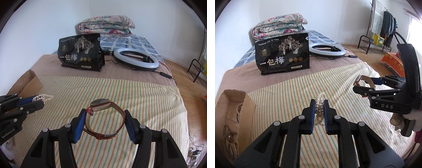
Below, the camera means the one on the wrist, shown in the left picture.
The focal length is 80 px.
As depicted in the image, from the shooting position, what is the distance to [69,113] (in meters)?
0.193

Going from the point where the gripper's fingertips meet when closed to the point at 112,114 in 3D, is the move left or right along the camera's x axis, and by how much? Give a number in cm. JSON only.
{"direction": "right", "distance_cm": 2.0}

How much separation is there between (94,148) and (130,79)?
0.802 feet

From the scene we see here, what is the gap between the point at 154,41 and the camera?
1.039 meters

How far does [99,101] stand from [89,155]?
0.125m

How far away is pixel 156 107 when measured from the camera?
0.189 meters

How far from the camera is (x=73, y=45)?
291mm

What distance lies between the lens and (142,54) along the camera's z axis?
423 millimetres

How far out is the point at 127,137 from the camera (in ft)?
0.491

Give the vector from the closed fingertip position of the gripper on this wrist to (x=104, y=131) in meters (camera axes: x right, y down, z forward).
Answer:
(0.000, 0.057, 0.034)

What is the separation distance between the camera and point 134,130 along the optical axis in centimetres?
7.0

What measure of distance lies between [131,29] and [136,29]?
470 millimetres

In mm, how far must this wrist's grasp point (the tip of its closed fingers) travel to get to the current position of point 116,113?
72

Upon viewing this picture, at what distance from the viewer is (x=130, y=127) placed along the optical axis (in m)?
0.083

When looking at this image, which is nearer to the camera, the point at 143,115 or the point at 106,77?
the point at 143,115

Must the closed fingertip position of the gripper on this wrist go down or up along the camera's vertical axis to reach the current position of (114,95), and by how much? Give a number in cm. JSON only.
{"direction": "up", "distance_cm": 2.1}

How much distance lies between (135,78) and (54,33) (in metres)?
0.885

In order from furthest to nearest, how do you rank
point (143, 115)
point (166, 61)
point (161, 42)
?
point (166, 61) → point (161, 42) → point (143, 115)

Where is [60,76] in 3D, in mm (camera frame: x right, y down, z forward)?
(-193, -61, 314)

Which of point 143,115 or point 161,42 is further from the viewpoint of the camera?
point 161,42

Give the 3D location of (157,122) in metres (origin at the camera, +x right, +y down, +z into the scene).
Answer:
(0.142, 0.086, 0.162)

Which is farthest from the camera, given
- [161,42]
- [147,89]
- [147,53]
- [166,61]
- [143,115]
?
[166,61]

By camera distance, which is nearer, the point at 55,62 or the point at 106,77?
the point at 106,77

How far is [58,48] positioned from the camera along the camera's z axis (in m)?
0.315

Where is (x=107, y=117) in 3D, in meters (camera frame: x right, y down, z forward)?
(0.008, 0.068, 0.185)

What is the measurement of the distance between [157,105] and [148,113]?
0.044m

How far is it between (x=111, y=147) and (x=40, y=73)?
19.12 inches
